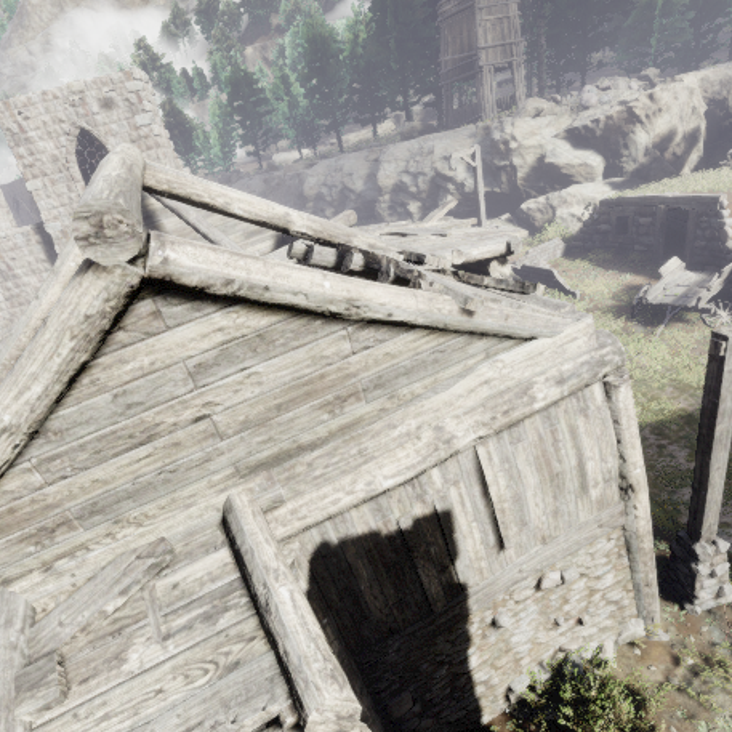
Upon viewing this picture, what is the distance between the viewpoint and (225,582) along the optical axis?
434 centimetres

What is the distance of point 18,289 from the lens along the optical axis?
24.7 metres

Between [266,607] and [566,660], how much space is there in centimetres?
622

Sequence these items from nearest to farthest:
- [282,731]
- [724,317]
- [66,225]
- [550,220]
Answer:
[282,731], [724,317], [66,225], [550,220]

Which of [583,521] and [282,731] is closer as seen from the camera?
[282,731]

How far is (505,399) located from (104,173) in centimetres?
454

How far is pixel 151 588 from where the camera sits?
14.4 feet

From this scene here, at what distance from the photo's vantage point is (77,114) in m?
21.7

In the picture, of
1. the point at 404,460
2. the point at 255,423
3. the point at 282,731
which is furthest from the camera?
the point at 404,460

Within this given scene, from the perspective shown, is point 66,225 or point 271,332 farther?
point 66,225

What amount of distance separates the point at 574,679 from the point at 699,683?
1.82 metres

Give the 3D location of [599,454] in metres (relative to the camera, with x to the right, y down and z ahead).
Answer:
(3.06, 1.19, 6.81)

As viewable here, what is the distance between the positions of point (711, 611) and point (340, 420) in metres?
7.68

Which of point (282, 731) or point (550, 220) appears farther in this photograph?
point (550, 220)

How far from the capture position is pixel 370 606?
238 inches

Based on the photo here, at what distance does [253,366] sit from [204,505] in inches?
59.6

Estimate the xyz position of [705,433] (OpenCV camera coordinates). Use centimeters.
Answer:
(495, 102, 767)

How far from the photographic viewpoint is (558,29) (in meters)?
42.9

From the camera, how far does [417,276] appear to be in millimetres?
5727

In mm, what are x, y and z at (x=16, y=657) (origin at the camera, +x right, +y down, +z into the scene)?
(-2912, 2430, 3898)

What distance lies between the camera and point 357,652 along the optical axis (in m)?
6.17

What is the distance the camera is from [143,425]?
14.5 feet

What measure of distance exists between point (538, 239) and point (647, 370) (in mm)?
12361
